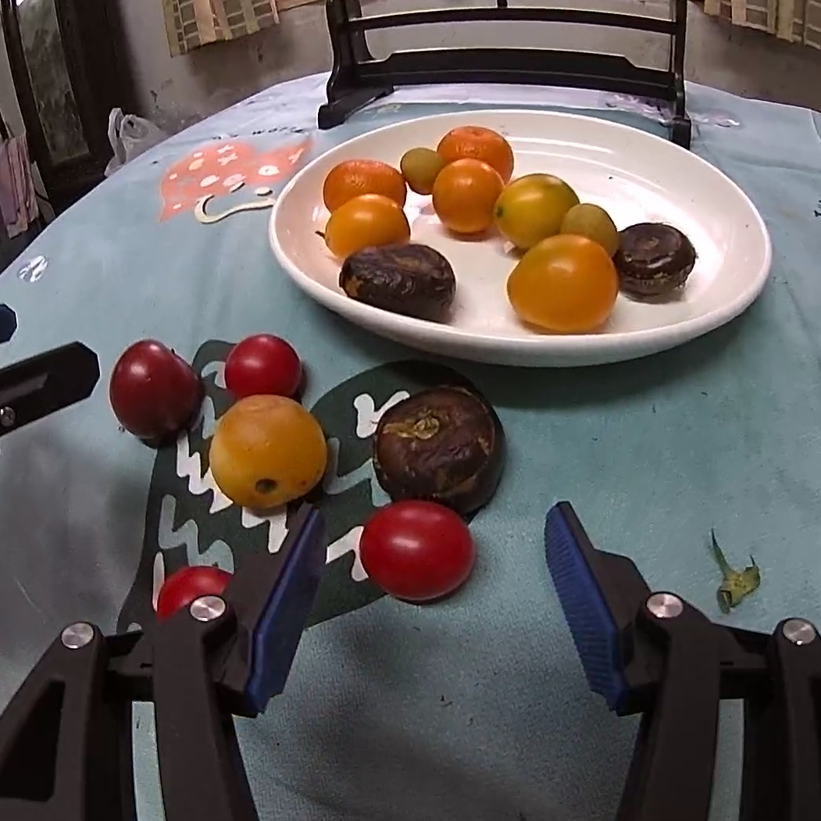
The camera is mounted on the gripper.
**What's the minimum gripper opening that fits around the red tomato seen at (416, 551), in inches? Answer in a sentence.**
I'd say 1.2 inches.

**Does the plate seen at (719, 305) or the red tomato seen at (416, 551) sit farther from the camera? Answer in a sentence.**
The plate sits farther back.

